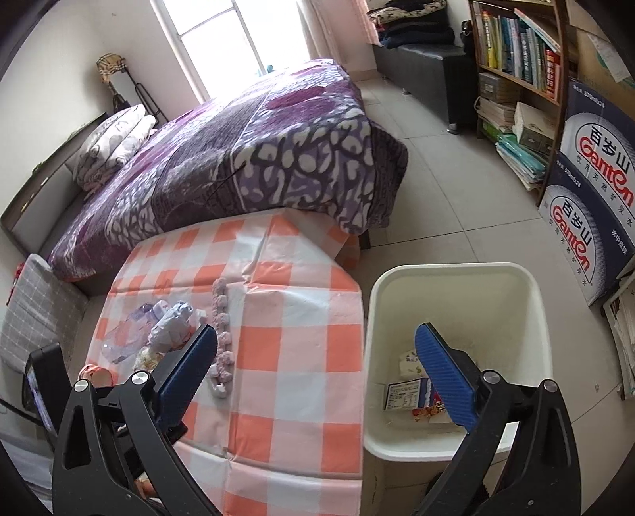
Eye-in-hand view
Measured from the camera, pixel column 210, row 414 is 9.5 inches away.
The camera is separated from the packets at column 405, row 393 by 15.2 inches.
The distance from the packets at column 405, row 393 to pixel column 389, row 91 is 74.8 inches.
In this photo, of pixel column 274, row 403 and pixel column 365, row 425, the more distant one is pixel column 274, row 403.
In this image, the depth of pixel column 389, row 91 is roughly 57.9 inches.
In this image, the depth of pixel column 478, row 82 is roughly 25.4 inches.
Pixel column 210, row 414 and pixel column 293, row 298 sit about 7.5 inches from each other.
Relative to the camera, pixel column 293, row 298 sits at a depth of 12.3 inches.
